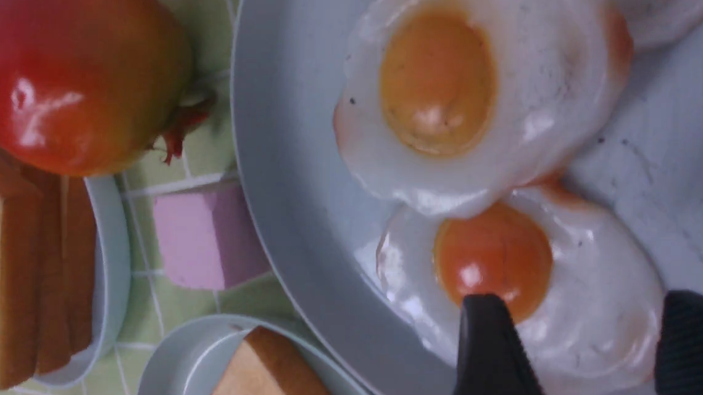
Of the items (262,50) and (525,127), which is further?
(262,50)

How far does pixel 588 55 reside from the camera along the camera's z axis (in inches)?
5.27

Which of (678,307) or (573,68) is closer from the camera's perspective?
(678,307)

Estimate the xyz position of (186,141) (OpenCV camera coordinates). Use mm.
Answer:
(-78, -26, 265)

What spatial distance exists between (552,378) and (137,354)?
24.5 cm

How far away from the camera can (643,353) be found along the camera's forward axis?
0.15 meters

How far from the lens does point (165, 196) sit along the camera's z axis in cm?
21.9

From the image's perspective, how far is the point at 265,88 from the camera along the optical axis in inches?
8.18

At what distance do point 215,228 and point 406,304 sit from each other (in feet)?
0.24

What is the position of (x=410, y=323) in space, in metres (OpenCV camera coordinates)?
(0.021, 0.044, 0.196)

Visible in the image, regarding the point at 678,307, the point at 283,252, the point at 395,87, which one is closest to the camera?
the point at 678,307

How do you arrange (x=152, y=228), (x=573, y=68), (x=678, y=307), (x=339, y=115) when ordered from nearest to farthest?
(x=678, y=307)
(x=573, y=68)
(x=339, y=115)
(x=152, y=228)

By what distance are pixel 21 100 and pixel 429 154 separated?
0.14 metres

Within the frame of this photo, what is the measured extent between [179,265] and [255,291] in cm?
4.2

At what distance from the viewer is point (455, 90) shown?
15.2cm

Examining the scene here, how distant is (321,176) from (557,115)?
9.4 centimetres

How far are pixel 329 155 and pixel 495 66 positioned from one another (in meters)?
0.08

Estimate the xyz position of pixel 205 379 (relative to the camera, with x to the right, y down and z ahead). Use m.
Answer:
(-0.072, 0.091, 0.279)

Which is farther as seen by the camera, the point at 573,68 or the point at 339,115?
the point at 339,115

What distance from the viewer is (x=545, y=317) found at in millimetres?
167

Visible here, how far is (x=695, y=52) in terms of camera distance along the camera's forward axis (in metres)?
0.14

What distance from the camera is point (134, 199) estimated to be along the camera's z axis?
29.4 cm

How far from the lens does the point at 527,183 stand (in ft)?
0.52
